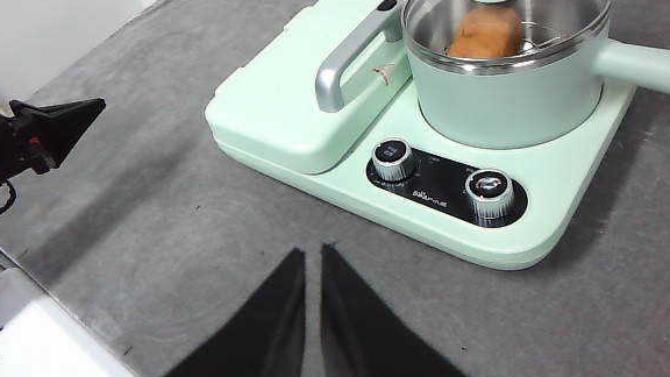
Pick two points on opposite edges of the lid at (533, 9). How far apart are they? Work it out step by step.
Real size ≈ 15.2 cm
Endpoints: (404, 9), (608, 9)
Size in the image = 608 - 404 = 204 px
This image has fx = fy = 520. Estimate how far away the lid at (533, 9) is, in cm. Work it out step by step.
Depth = focal length × real size / size in the image = 520 × 15.2 / 204 = 38.7 cm
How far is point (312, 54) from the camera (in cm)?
54.7
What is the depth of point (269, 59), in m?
0.568
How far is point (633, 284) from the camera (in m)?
0.375
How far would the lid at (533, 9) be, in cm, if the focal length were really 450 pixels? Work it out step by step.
Depth = focal length × real size / size in the image = 450 × 15.2 / 204 = 33.5 cm
